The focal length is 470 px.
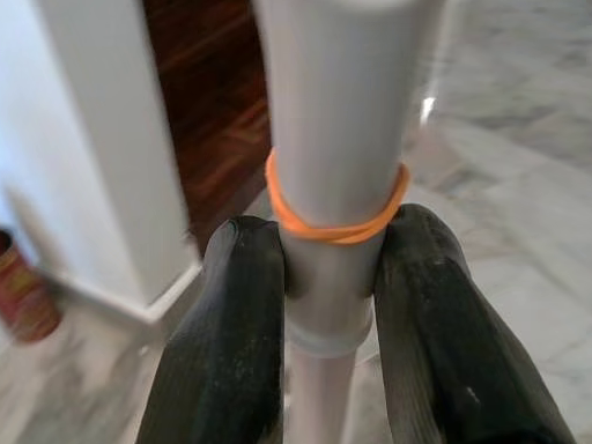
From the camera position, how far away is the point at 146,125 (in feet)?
2.313

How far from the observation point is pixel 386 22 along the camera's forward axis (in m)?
0.068

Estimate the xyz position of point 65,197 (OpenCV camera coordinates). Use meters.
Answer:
(-0.359, -0.039, 0.734)

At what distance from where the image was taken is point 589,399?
84.2 cm

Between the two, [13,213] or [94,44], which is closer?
[94,44]

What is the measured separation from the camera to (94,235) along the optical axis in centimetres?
77.3

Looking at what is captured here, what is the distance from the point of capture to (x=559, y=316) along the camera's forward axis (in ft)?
3.145

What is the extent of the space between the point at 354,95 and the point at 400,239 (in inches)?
1.07

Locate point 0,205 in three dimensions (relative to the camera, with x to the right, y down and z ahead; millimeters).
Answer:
(-554, -32, 882)

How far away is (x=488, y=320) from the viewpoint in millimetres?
65

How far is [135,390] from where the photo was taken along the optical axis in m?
0.869

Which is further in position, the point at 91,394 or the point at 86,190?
the point at 91,394

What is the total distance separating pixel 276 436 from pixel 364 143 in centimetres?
4.2

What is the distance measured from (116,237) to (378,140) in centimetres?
74.0

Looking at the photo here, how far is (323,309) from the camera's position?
95 millimetres

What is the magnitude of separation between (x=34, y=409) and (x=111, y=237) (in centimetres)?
37.5

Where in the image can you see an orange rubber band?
(338, 232)
